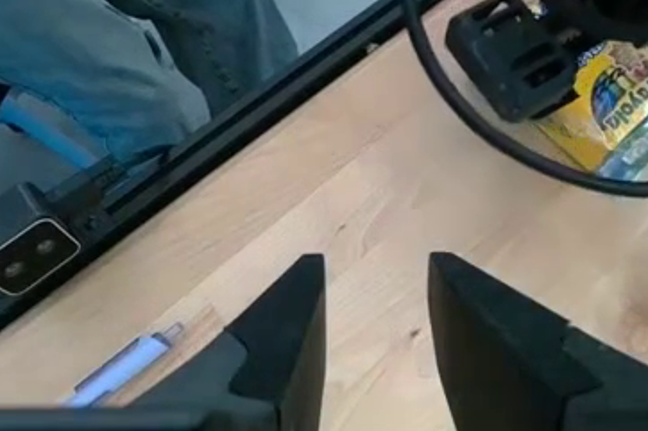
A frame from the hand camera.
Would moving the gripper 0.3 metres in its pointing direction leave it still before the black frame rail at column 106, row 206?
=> No
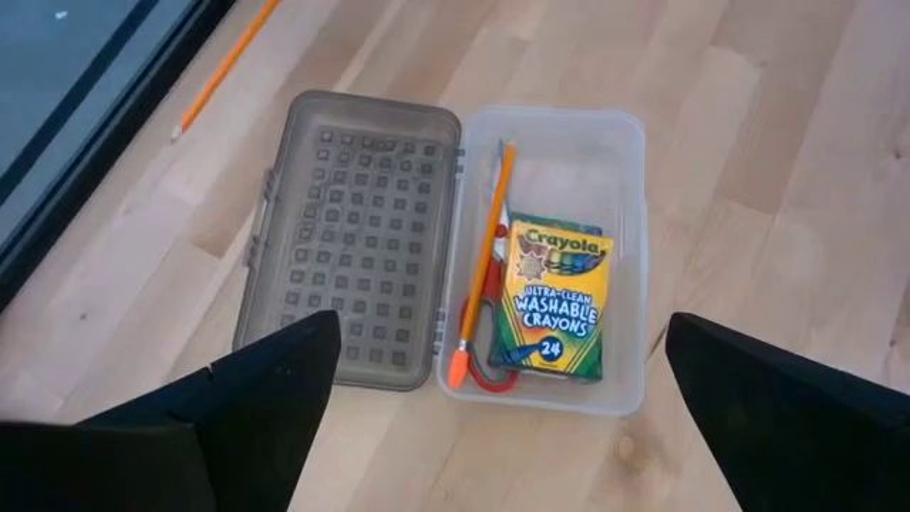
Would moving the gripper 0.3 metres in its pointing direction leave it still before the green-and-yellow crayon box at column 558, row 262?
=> No
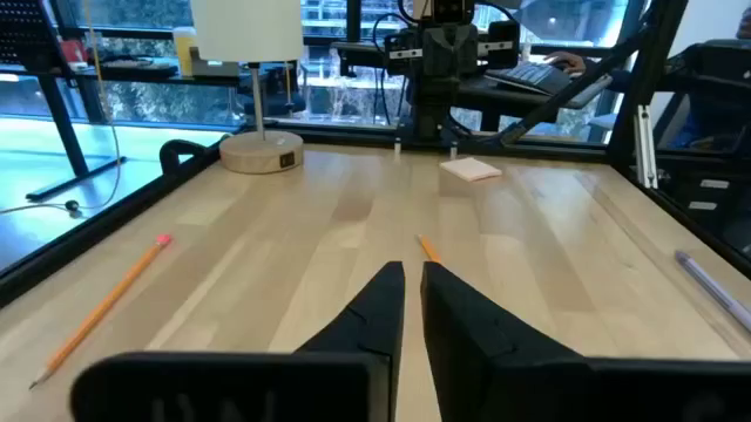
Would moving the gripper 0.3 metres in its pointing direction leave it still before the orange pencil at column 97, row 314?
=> No
